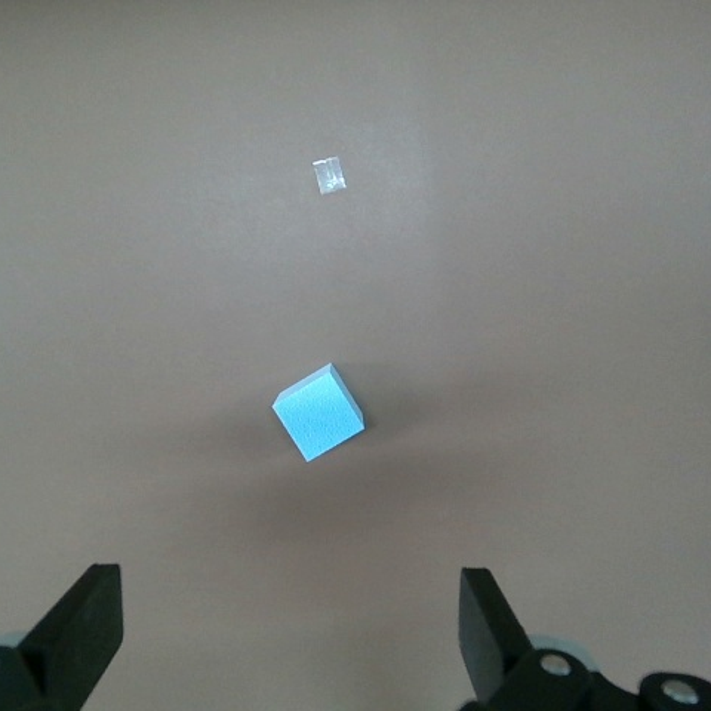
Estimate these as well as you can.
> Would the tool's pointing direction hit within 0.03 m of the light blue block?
yes
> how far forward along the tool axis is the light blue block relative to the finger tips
0.343 m or so.
